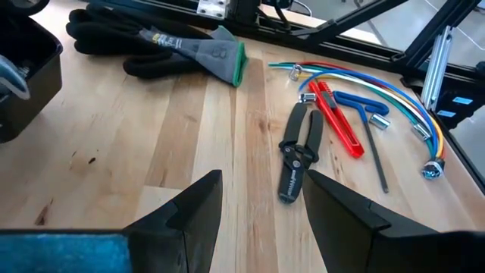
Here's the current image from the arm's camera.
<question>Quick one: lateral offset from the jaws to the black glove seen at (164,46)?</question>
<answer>120 millimeters left</answer>
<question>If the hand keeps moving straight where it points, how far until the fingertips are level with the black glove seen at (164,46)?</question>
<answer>257 millimeters</answer>
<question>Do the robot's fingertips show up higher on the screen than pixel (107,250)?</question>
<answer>yes</answer>
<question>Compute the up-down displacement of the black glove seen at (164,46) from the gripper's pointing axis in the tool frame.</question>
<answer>59 millimeters up</answer>
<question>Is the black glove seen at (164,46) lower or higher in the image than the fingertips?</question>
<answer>higher</answer>
